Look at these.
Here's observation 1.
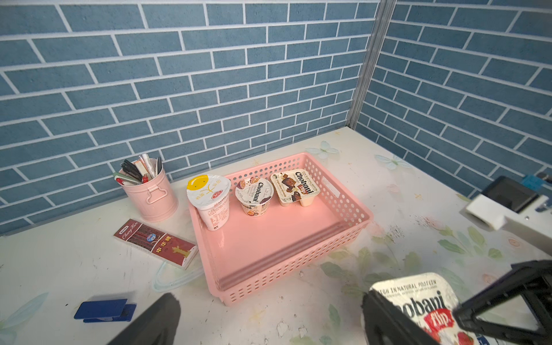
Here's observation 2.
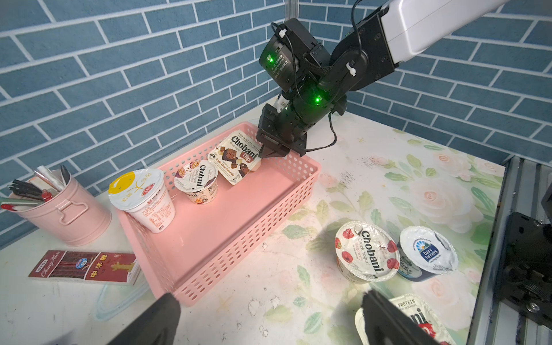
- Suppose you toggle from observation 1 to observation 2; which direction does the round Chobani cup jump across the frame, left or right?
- right
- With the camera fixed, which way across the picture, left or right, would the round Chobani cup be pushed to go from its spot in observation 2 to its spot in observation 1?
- left
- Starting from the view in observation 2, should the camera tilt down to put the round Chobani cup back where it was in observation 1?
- yes
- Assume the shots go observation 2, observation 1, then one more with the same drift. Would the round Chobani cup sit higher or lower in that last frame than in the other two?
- higher
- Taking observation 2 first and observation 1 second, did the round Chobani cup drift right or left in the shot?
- left
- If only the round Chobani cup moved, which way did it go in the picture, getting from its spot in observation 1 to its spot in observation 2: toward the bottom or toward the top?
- toward the bottom
